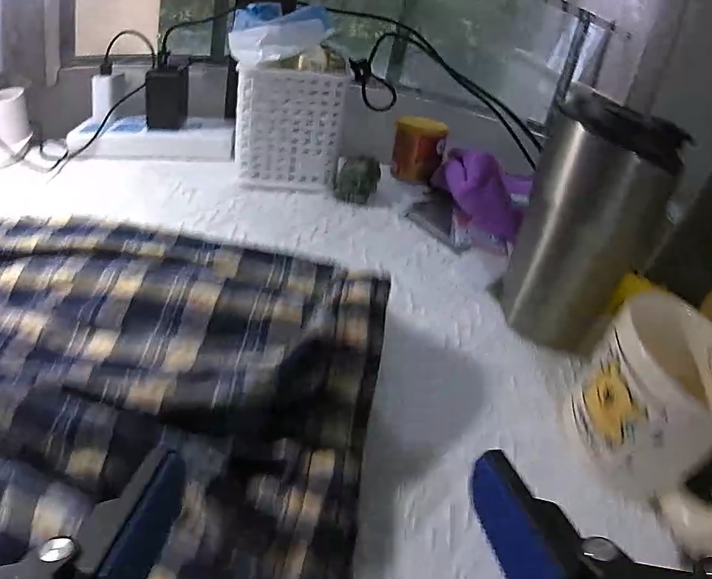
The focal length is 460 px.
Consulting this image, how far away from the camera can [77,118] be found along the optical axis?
17.81 inches

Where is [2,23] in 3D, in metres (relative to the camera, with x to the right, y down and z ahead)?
(-0.403, -0.334, 0.347)

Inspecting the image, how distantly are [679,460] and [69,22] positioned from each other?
84.26 inches

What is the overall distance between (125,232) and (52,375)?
0.136m

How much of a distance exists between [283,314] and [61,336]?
0.411 ft

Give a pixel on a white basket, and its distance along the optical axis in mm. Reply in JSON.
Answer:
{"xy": [292, 128], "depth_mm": 375}

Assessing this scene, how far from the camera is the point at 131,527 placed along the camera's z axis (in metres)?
0.070

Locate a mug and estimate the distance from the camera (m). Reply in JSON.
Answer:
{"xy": [665, 401], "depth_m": 0.170}

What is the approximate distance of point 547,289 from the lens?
0.275 metres

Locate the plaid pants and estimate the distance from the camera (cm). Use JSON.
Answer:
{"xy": [52, 349], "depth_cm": 20.3}

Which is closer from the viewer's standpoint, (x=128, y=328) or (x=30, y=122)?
(x=128, y=328)

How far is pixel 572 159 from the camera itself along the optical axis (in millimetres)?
232

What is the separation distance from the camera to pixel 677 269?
49.4 cm

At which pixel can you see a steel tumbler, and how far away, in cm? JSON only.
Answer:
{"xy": [583, 231], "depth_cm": 24.4}

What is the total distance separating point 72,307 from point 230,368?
111 millimetres

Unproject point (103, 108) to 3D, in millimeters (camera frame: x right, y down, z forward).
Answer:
(-280, -214, 431)

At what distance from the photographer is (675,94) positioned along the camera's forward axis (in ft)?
4.307

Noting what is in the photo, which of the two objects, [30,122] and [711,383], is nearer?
[711,383]

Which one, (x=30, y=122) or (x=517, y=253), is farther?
(x=30, y=122)

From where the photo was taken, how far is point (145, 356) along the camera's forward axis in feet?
0.684

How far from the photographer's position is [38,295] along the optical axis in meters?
0.230
